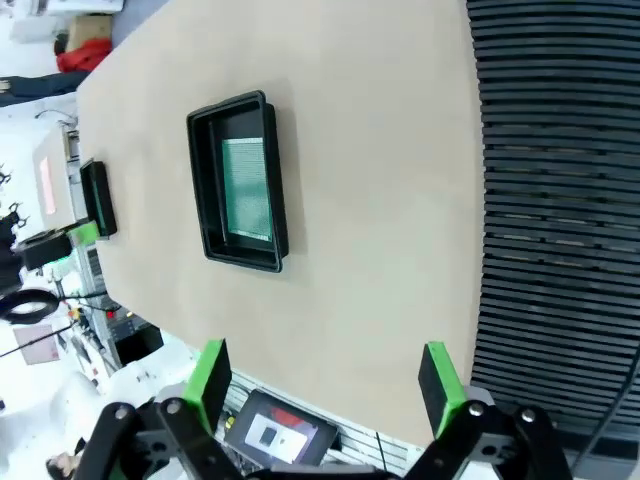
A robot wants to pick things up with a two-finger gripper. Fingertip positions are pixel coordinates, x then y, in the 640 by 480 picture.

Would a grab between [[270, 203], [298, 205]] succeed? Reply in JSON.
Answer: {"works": true}

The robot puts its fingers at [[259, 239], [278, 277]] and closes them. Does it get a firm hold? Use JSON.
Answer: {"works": true}

